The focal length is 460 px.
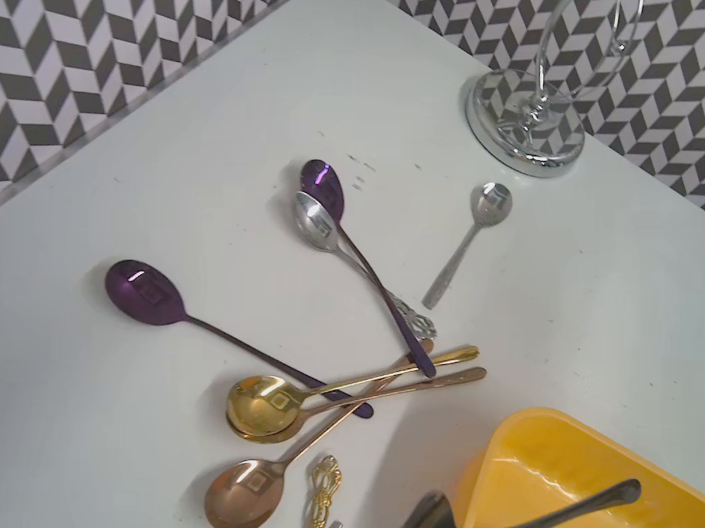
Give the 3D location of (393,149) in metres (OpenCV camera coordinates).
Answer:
(0.045, -0.113, 0.511)

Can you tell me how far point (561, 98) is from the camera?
1.962 feet

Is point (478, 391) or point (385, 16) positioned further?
point (385, 16)

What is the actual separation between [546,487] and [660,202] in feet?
1.30

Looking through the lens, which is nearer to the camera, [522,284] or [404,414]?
[404,414]

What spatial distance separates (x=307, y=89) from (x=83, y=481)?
1.358 feet

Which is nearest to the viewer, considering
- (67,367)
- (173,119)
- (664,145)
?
(67,367)

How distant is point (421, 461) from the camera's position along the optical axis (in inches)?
13.16

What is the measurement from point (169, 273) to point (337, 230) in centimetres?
14.8

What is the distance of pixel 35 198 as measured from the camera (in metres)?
0.36

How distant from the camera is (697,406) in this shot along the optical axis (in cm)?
43.2

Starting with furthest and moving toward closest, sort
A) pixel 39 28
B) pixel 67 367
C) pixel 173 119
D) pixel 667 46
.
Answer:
pixel 667 46 → pixel 173 119 → pixel 39 28 → pixel 67 367

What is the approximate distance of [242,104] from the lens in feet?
1.59

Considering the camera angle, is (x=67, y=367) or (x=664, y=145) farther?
(x=664, y=145)

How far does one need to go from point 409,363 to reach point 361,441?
7.4cm

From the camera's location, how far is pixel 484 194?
48.8 centimetres

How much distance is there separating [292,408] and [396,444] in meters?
0.08

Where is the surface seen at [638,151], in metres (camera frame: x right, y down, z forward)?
(0.386, -0.140, 0.647)

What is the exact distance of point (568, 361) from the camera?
41.9 cm

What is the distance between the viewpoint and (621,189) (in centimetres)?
57.4

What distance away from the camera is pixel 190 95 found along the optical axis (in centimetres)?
47.1

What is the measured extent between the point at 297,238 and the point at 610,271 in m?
0.33

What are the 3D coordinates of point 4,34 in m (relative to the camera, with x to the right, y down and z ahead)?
(-0.235, -0.143, 0.323)
